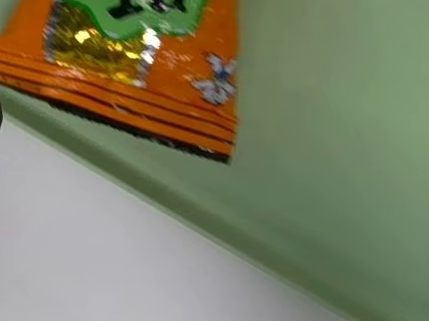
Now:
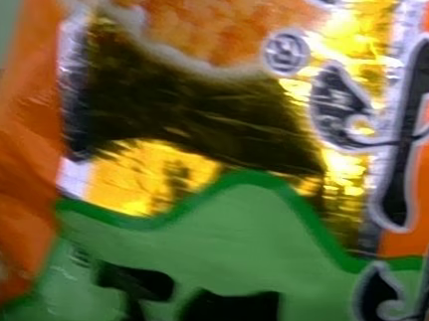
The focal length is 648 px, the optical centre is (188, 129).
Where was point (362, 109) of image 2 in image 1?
out of view
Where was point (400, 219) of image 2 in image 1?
out of view
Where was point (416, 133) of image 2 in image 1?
out of view
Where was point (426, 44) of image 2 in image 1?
out of view
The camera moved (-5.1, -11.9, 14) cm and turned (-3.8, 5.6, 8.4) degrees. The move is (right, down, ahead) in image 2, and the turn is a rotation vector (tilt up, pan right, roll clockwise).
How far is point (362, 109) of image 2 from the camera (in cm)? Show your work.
In image 1: out of view, so can't triangulate
Estimated depth: about 7.2 cm
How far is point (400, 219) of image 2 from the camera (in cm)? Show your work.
In image 1: out of view, so can't triangulate
Estimated depth: about 7.7 cm
